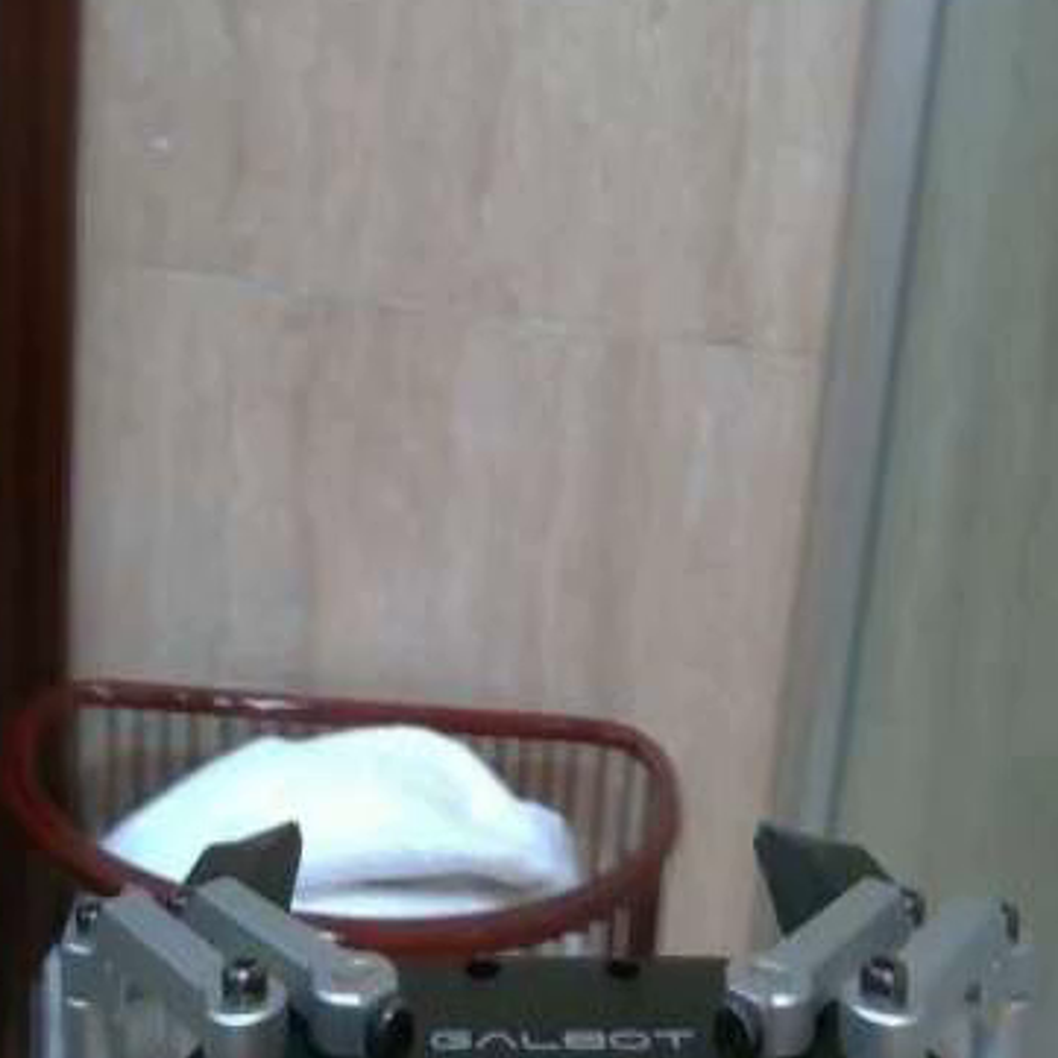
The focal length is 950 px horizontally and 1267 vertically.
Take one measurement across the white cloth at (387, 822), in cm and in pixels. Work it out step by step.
Real size ≈ 26.9 cm
Opposite edges: (121, 822), (564, 822)
Size in pixels = 564 - 121 = 443 px
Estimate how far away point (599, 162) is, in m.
0.626
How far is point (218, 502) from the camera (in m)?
0.624
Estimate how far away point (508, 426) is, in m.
0.640
